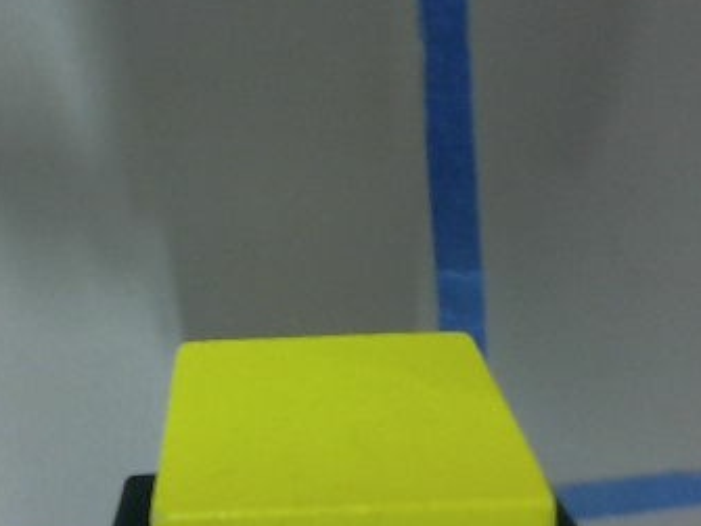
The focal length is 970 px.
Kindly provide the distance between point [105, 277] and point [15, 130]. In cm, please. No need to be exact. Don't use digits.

Four centimetres

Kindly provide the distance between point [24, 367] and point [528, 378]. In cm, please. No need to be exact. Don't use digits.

Eleven centimetres

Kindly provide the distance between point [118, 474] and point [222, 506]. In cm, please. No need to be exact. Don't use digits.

Eleven centimetres

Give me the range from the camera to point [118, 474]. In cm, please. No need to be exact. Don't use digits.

Twenty-two centimetres

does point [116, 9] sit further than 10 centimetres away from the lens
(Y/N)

Y

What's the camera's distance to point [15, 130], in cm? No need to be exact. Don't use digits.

Nineteen centimetres

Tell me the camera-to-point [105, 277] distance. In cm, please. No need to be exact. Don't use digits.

Twenty centimetres

